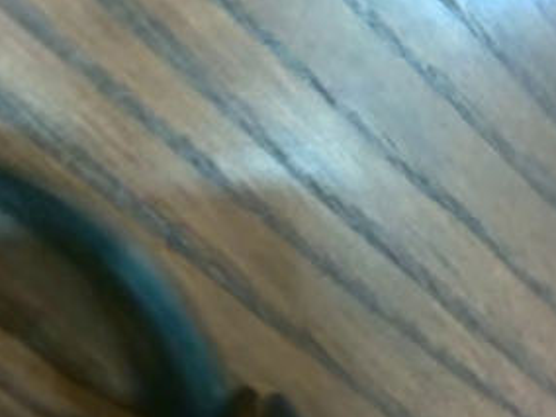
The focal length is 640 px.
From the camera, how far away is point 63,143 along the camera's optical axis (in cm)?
8.9

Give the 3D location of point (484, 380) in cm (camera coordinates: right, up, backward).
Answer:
(3.5, -3.0, -11.2)

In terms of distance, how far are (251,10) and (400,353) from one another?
0.060 m

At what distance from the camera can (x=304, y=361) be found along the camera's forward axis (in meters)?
0.104

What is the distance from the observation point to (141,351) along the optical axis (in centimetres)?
9.7

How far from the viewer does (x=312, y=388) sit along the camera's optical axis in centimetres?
10.5

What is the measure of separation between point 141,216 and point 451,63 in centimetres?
5.3

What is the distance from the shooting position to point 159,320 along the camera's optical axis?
0.096 metres

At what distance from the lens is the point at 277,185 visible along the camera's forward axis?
0.318 ft

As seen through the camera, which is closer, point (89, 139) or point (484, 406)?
point (89, 139)

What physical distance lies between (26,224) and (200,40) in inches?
1.43

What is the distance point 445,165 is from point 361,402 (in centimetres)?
4.2

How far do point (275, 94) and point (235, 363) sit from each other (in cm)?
4.2

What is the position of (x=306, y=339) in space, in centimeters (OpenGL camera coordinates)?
(0.4, -2.1, -10.3)

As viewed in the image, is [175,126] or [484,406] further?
[484,406]

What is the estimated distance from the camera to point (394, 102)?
0.098m

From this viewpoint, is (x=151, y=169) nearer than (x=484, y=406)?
Yes

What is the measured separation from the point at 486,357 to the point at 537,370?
1.1 centimetres

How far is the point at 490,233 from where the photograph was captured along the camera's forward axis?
0.350 feet

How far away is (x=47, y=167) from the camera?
0.089 meters

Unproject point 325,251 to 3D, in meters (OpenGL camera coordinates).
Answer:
(0.007, -0.007, -0.101)
